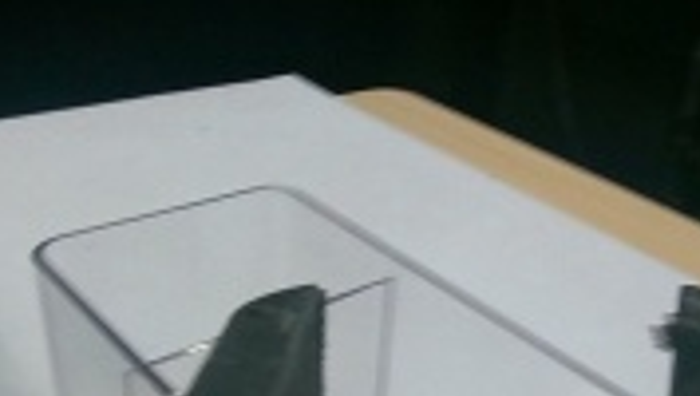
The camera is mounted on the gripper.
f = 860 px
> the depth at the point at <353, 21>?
119.5 cm
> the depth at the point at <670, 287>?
37.4 cm
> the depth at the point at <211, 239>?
19.7 cm
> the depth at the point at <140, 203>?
42.3 cm
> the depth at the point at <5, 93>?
90.7 cm
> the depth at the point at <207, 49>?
104.8 cm
